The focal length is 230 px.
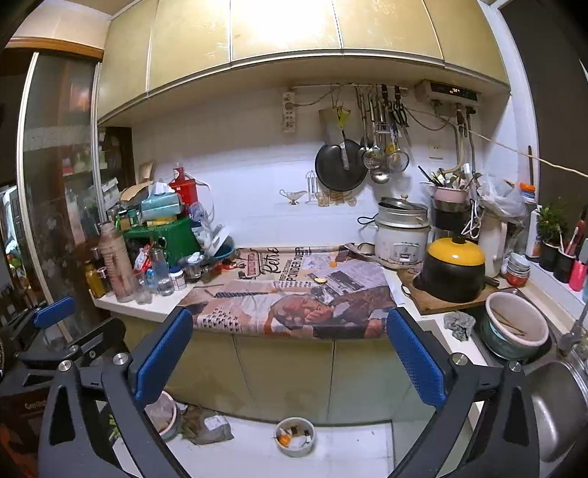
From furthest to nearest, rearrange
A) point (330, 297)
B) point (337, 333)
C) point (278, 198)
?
point (278, 198), point (330, 297), point (337, 333)

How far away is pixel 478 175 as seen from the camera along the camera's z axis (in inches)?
30.65

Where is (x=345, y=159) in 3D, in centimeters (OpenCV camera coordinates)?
(21.5, -32.9, 90.2)

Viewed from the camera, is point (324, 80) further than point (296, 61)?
Yes

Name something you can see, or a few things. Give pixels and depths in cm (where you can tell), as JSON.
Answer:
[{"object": "scraps", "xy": [322, 280], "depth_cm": 87.4}, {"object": "sink", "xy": [557, 394]}]

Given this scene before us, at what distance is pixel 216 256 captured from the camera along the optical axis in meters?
1.032

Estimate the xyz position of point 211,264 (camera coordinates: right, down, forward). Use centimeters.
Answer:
(-36.2, 11.1, 95.9)

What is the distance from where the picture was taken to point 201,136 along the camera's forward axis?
1026 mm

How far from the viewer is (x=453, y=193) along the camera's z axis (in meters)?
0.790

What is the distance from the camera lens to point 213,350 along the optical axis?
0.729m

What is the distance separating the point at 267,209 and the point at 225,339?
647 millimetres

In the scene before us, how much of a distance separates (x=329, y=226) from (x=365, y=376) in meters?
0.697

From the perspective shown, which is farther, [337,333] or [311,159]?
[311,159]

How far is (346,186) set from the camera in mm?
1001

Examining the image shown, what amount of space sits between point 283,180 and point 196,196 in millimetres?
466

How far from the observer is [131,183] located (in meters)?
1.135

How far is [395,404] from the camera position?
752mm

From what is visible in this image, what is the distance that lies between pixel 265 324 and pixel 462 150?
3.797ft
